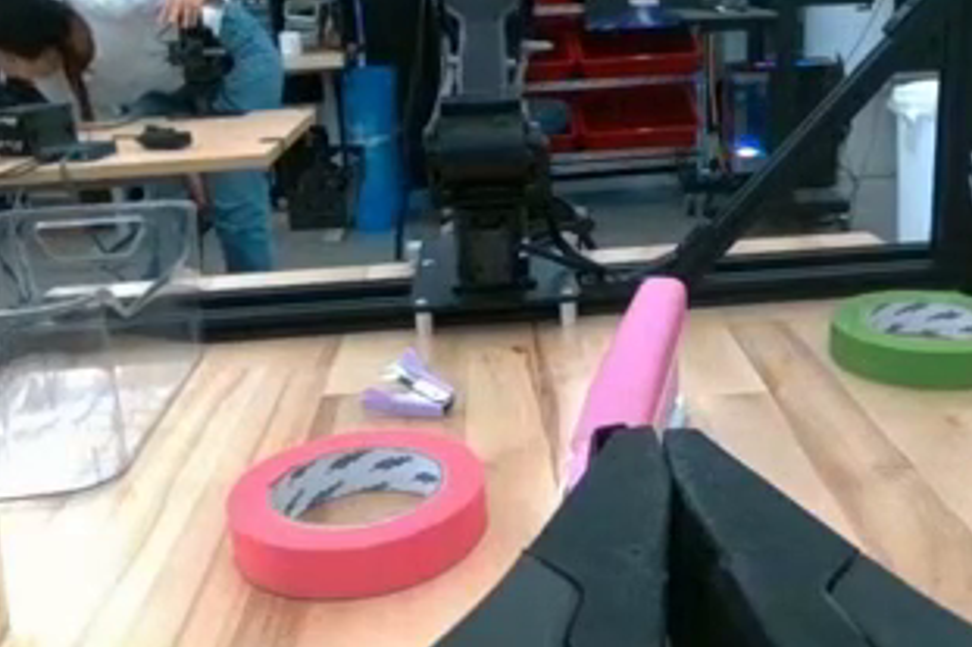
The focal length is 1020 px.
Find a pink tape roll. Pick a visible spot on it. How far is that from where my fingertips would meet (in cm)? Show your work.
Where the fingertips would meet: at (668, 483), depth ≈ 11.0 cm
Pink tape roll: at (304, 561), depth ≈ 43.1 cm
Ahead = object depth - fingertip depth = 43.1 - 11.0 = 32.1 cm
Right of the fingertips ≈ -12.5 cm
Down from the fingertips ≈ 8.9 cm
Distance = sqrt(ahead^2 + right^2 + down^2) = sqrt(32.1^2 + (-12.5)^2 + 8.9^2) = 35.6 cm
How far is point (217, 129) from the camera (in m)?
2.282
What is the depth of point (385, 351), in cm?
71.8
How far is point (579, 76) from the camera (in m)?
4.633
